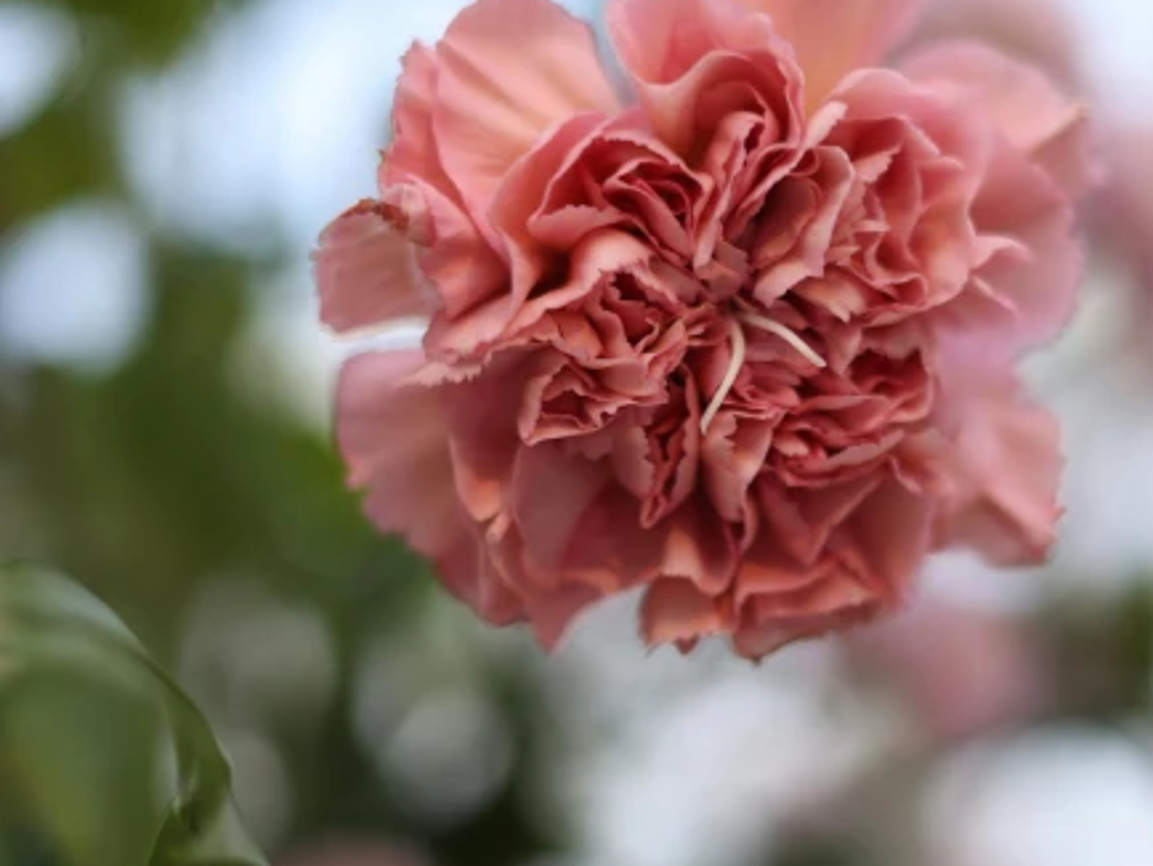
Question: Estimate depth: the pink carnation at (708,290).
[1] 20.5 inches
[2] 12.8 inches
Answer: 2

